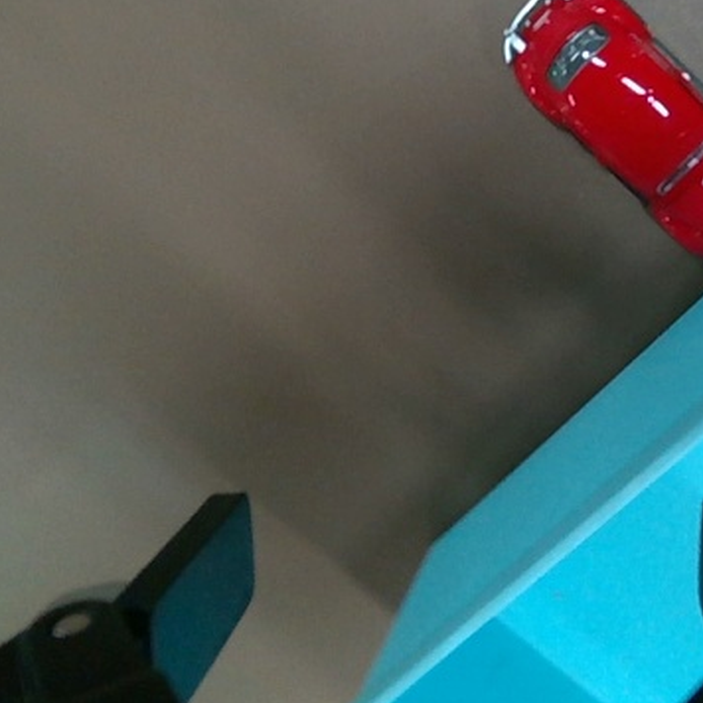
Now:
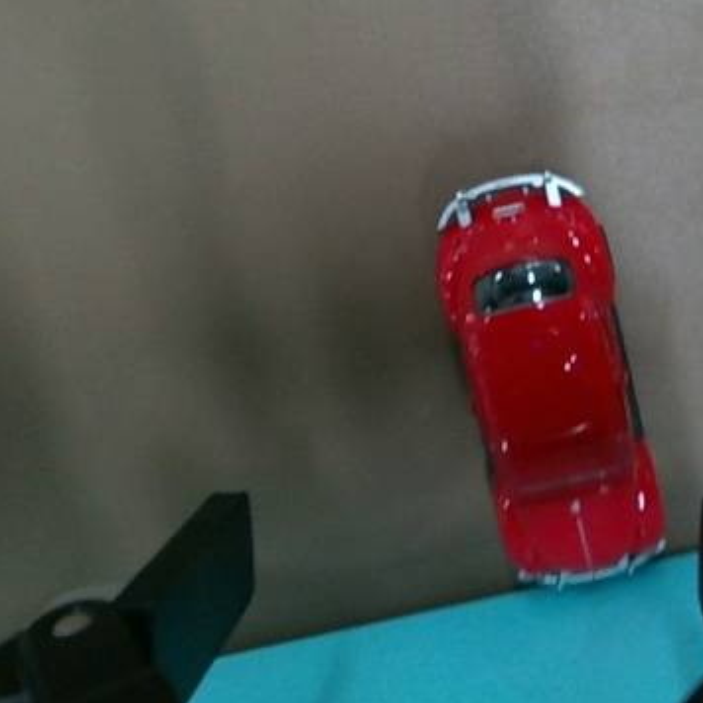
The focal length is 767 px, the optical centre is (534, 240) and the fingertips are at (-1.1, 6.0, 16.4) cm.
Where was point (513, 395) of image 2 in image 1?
[614, 132]
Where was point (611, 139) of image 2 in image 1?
out of view
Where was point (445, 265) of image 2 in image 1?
[526, 85]
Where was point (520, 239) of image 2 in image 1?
[559, 31]
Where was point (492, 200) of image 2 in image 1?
[529, 21]
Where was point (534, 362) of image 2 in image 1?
[615, 102]
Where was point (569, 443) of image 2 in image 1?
[669, 139]
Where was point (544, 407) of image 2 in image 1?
[638, 126]
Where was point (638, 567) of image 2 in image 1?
out of view
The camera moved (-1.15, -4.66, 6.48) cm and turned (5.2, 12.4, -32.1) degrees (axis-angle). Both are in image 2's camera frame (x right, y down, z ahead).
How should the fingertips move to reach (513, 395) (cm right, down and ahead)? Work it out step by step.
Match in image 1: (614, 132)
Lens distortion: small
Without the rotation = (614, 132) rotated by (-5.2, -12.4, 32.1) degrees = (482, 212)
Disparity in y = 212 - 395 = -183 px
Pixels from centre = 212 - 240 = -28 px
Depth = (focal length × move down - pixels from centre × move ahead) / disparity = (767 × (-4.66) - (-28) × 6.48) / (-183) = (-3574.22 - (-181.44)) / (-183) = -3392.78 / (-183) = 18.5 cm
Right of the camera = (x - centre x) × depth / focal length = (513 - 534) × 18.5 / 767 = -0.5 cm
Down from the camera = (y - centre y) × depth / focal length = (395 - 240) × 18.5 / 767 = 3.7 cm
From the fingertips = (right, down, depth) - fingertips = (-0.5, 3.7, 18.5) - (-1.1, 6.0, 16.4) = (0.6, -2.3, 2.1) cm
If I closed now, would that point be between the fingertips? no
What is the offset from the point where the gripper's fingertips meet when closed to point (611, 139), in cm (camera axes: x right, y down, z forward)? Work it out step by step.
Match in image 1: out of view, so can't triangulate
Estimated depth ≈ 21.0 cm
Right of the camera = (x - centre x) × depth / focal length = (611 - 534) × 21.0 / 767 = 2.1 cm
Down from the camera = (y - centre y) × depth / focal length = (139 - 240) × 21.0 / 767 = -2.8 cm
From the fingertips = (right, down, depth) - fingertips = (2.1, -2.8, 21.0) - (-1.1, 6.0, 16.4) = (3.2, -8.8, 4.6) cm
If I closed now, would that point be between the fingertips? no
